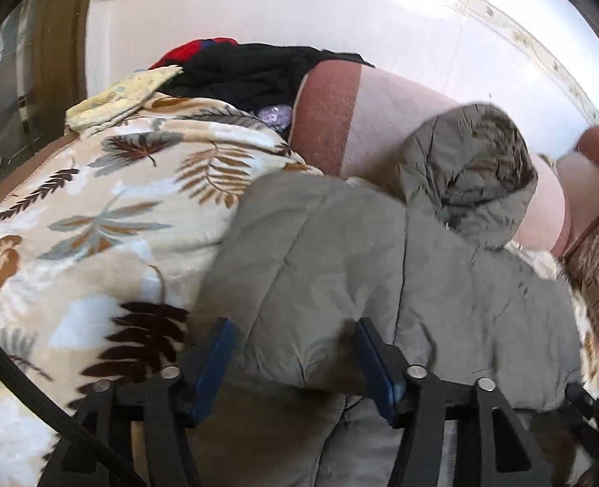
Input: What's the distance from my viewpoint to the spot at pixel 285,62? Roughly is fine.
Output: The z-distance from the camera to the spot at pixel 285,62 is 44 cm.
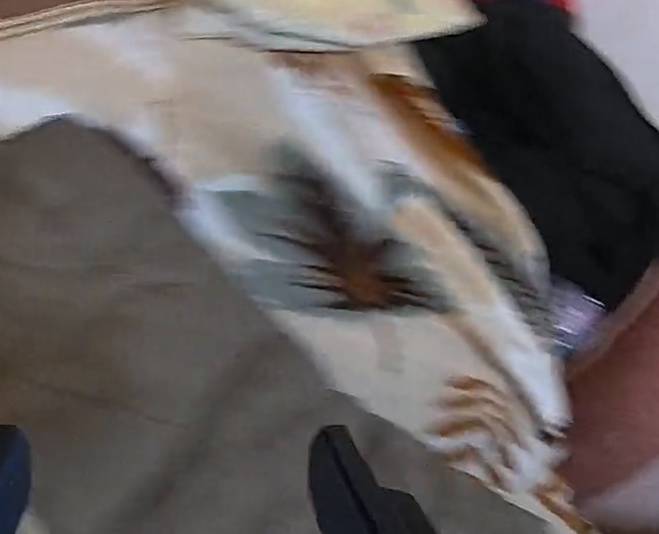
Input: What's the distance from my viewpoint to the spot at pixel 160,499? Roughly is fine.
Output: The z-distance from the camera to the spot at pixel 160,499 is 20 cm.
